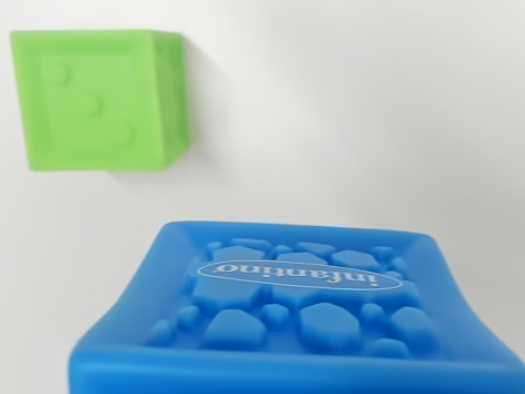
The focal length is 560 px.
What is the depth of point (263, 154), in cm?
27.6
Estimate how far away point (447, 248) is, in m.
0.29
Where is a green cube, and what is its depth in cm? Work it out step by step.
Location: (101, 91)
Edge pixels: (20, 101), (184, 99)
Size in the image = √((184 − 20)² + (101 − 99)²) = 164 px
Physical size ≈ 6.8 cm
Depth = focal length × physical size ÷ size in the image = 560 × 6.8 ÷ 164 = 23.2 cm
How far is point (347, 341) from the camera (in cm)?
7.5
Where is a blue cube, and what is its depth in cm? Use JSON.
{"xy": [346, 380], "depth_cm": 6.9}
